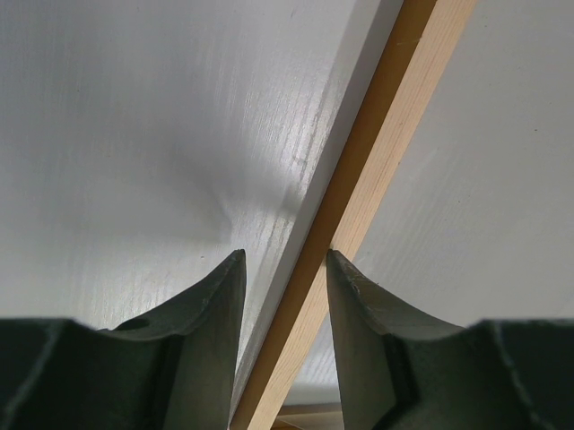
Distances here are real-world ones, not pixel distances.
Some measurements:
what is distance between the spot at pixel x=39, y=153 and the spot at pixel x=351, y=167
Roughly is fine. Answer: 11 centimeters
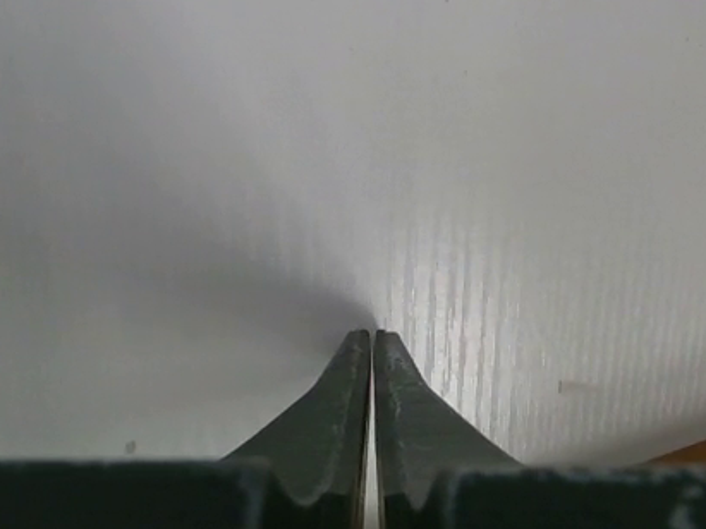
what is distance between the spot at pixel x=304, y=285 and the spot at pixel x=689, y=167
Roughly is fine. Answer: 10 centimeters
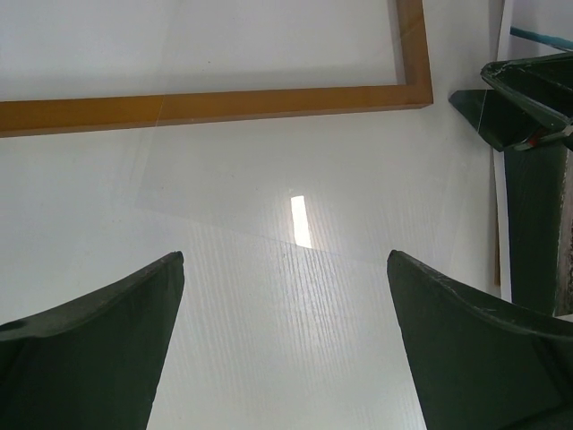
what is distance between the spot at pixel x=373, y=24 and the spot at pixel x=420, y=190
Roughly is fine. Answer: 17 centimeters
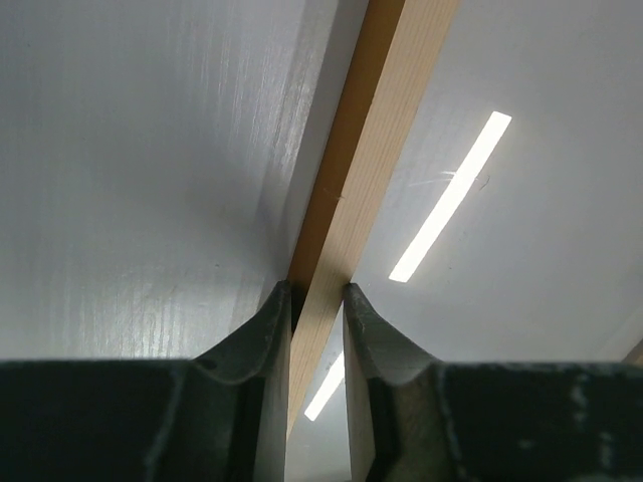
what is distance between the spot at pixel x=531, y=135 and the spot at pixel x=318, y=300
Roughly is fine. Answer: 11 centimeters
